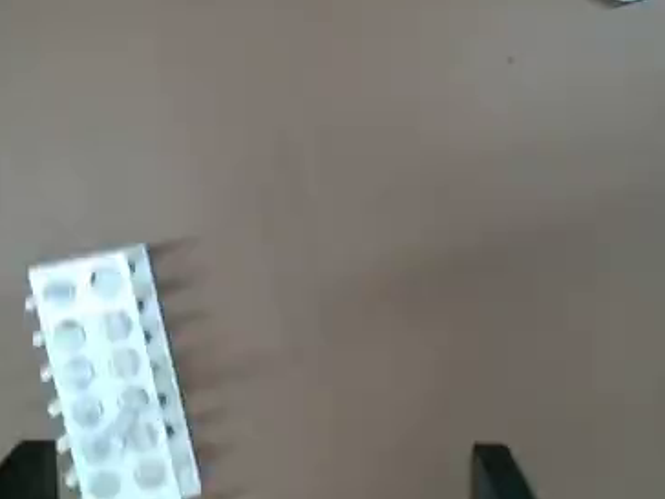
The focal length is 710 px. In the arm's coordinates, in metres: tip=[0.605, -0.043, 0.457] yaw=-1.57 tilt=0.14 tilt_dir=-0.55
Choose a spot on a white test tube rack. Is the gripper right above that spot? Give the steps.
White test tube rack: at (112, 404)
Where the gripper would land: (267, 278)
Error right in the picture ~ -0.112 m
Error up in the picture ~ -0.081 m
Picture right, in the arm's axes = (cos(yaw), sin(yaw)) = (cos(-1.57), sin(-1.57)) = (0.001, -1.000)
Picture up, in the arm's axes = (-sin(yaw), cos(yaw)) = (1.000, 0.001)
Move = error right * picture right + error up * picture up = -0.112 * (0.001, -1.000) + (-0.081) * (1.000, 0.001) = (-0.081, 0.112) m
Goal = tip + move = (0.605, -0.043) + (-0.081, 0.112) = (0.524, 0.069) m
Distance to move = sqrt((-0.081)**2 + 0.112**2) = 0.138 m
Lined up (within 0.02 m)? 0.138 >= 0.02, so no
